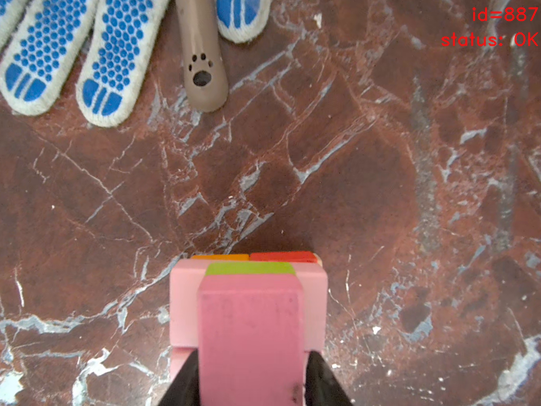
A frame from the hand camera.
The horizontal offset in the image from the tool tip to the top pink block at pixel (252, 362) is 0.001 m right.
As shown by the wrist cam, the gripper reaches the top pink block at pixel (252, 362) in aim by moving up.
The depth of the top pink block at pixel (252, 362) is 0.074 m.
